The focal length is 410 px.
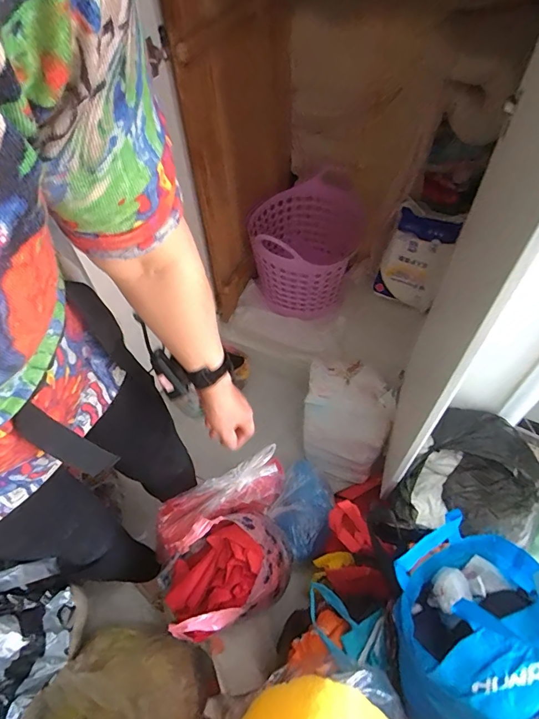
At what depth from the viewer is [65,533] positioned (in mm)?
646

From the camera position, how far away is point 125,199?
0.873 feet

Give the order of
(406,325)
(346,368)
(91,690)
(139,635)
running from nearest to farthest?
(91,690) → (139,635) → (346,368) → (406,325)

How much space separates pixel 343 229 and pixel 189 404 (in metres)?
0.878

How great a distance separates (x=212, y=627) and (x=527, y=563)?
0.592 metres

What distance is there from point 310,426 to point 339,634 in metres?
0.537

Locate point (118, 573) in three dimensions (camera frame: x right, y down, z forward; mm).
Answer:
(-316, 447, 853)

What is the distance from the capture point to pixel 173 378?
0.547 meters

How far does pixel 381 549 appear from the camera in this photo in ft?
2.964

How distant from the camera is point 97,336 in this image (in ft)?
1.797

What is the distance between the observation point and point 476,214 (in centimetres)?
118.4

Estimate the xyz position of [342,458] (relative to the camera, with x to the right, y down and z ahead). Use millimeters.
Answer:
(220, 297, 1224)

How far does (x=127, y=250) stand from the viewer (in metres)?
0.315

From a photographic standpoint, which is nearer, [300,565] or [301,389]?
[300,565]

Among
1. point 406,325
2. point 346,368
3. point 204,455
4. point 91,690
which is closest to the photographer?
point 91,690

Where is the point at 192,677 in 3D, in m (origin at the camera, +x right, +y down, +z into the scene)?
(-0.168, 0.693, 0.891)

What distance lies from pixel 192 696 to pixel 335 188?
157.5cm

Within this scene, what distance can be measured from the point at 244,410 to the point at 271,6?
1.328 meters

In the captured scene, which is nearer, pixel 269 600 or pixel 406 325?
pixel 269 600

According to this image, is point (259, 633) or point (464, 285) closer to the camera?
point (259, 633)

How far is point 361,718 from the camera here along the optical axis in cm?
54.4

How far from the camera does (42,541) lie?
2.052ft

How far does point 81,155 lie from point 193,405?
4.013ft
